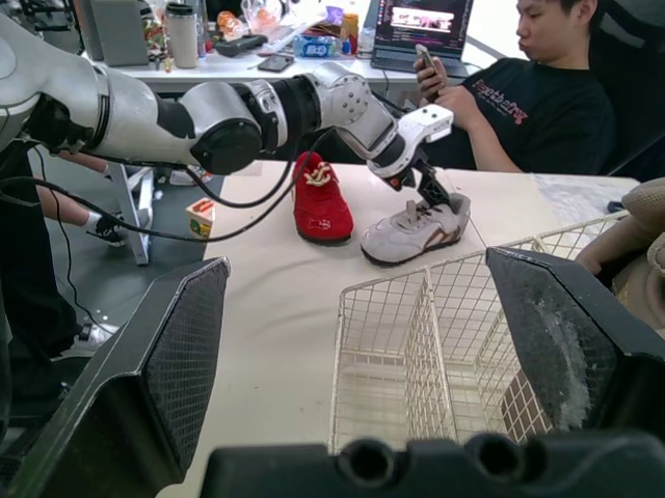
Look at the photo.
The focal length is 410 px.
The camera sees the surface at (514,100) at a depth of 93 cm.
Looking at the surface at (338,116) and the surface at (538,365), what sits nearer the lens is the surface at (538,365).
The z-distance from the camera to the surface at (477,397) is 39 cm.
